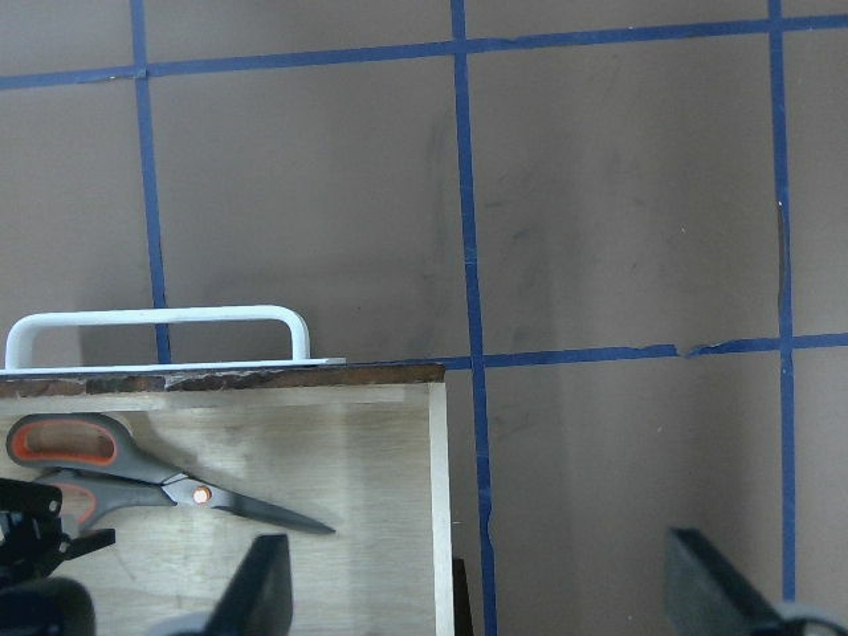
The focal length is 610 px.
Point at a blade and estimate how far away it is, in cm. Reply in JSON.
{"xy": [180, 490], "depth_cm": 36.6}
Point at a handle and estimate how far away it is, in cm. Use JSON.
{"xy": [93, 443], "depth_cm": 36.9}
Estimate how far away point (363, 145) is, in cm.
46.9
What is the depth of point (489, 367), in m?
0.479
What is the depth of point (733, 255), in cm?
47.1
